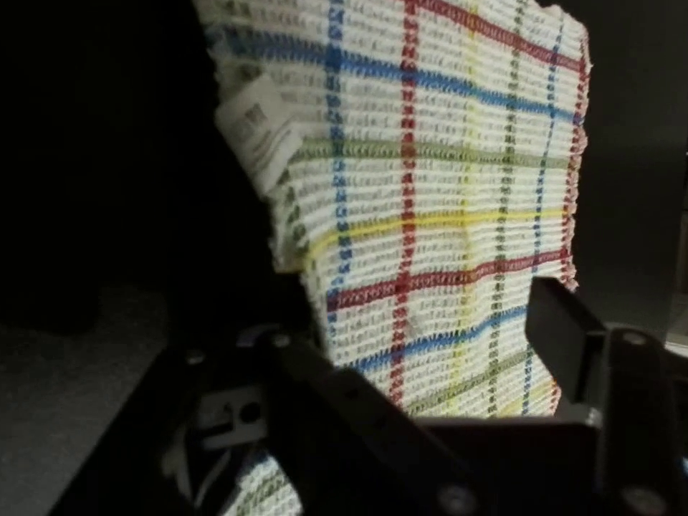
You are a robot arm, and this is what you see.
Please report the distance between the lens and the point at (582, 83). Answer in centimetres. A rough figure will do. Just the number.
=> 32
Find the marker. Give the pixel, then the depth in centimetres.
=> No marker in view
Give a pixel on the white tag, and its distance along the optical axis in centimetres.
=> (260, 133), 15 cm
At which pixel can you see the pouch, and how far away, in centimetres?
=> No pouch in this image
